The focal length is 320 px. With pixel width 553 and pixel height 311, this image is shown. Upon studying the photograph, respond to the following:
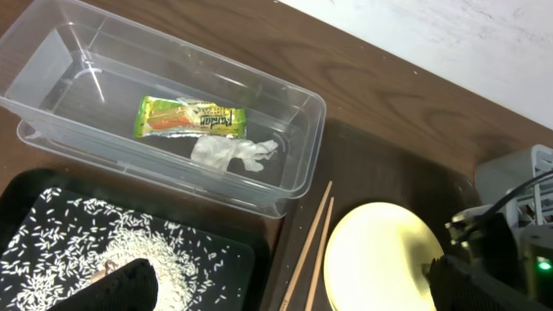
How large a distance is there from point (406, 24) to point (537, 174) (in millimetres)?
315

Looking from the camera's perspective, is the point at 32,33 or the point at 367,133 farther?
the point at 367,133

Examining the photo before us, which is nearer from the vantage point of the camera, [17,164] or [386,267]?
[17,164]

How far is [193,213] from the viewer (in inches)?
15.27

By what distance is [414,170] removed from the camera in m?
0.50

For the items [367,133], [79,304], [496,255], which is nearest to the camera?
[79,304]

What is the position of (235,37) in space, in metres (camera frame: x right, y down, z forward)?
(-0.064, -0.185, 0.508)

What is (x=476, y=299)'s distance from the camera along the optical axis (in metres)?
0.07

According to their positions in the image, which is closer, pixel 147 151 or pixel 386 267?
pixel 147 151

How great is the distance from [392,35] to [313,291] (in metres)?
0.44

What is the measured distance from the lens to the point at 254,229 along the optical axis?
39.9cm

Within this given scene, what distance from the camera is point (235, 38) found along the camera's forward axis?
0.51m

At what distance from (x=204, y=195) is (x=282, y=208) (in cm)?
9.9

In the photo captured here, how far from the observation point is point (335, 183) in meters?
0.45

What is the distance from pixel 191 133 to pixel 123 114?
0.09 metres

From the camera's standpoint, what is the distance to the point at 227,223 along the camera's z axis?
0.39 metres

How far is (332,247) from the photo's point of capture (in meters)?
0.41

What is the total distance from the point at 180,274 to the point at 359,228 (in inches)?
9.27

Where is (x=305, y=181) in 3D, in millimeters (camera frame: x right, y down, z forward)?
(31, 28, 330)

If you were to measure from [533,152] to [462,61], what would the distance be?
0.671 ft

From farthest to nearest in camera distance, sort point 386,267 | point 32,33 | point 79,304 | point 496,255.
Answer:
point 386,267 > point 32,33 > point 496,255 > point 79,304

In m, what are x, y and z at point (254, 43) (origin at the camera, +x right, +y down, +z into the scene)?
(-0.034, -0.179, 0.514)

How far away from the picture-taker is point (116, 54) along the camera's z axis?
0.40 meters
